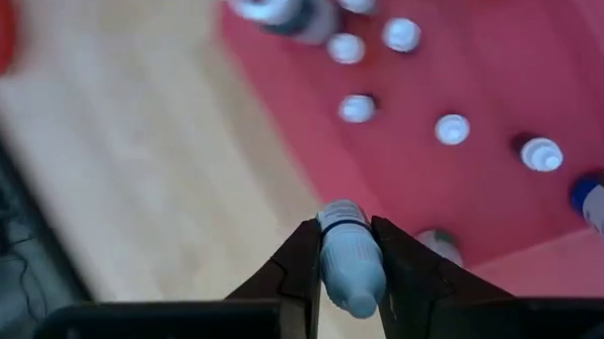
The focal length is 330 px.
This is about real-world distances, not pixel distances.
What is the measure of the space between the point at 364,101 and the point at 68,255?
43.4 centimetres

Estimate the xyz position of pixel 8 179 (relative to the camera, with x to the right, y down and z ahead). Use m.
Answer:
(-0.364, 0.013, 0.414)

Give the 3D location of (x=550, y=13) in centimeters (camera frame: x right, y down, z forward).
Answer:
(14.8, -9.3, 18.9)

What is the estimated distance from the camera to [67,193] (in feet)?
1.331

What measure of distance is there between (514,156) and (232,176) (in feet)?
0.745

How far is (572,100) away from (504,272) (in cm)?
12.6

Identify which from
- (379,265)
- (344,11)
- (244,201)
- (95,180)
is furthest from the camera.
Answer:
(95,180)

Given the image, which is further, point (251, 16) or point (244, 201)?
point (244, 201)

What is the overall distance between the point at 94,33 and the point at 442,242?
1.224 feet

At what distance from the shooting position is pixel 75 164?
387 millimetres

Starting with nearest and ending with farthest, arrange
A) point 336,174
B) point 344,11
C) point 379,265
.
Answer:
point 379,265 → point 344,11 → point 336,174

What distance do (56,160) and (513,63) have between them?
18.70 inches

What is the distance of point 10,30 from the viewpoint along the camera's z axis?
0.357 m

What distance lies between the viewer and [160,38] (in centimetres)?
30.1

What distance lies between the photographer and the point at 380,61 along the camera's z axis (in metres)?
0.233

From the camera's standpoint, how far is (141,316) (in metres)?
0.035

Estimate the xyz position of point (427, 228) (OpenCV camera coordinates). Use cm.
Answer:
(9.6, 4.5, 24.9)

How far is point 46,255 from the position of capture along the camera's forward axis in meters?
0.420

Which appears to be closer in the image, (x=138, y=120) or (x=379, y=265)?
(x=379, y=265)

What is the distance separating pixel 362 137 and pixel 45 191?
0.413 metres

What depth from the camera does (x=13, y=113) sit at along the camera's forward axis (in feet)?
1.337

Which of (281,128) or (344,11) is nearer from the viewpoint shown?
(344,11)

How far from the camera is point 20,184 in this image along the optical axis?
1.368ft
